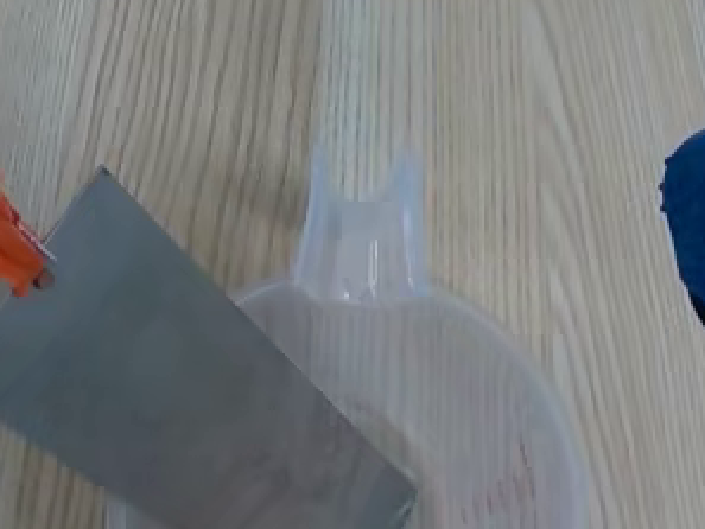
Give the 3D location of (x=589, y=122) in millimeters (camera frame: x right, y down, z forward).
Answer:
(84, -50, 323)

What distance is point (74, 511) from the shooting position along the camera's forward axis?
0.873 feet

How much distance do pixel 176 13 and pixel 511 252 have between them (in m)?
0.143

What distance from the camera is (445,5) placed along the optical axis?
1.096 feet

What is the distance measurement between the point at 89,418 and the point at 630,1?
0.861ft

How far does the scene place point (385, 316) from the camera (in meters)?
0.212

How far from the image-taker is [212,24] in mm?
322

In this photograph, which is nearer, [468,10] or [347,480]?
[347,480]

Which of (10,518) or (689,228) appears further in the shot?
(10,518)

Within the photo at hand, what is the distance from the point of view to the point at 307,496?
23.1 cm

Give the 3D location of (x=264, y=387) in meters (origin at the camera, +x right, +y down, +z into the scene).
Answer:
(-0.019, 0.027, 0.211)

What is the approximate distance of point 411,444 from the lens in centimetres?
28.0

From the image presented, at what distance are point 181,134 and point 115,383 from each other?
14.9 cm

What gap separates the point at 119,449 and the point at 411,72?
187 mm

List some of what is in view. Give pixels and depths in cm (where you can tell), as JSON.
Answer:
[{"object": "grey metal strip", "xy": [183, 406], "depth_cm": 19.0}, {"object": "clear beaker", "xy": [494, 501]}]

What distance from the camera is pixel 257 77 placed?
317 mm

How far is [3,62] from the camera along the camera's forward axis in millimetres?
310
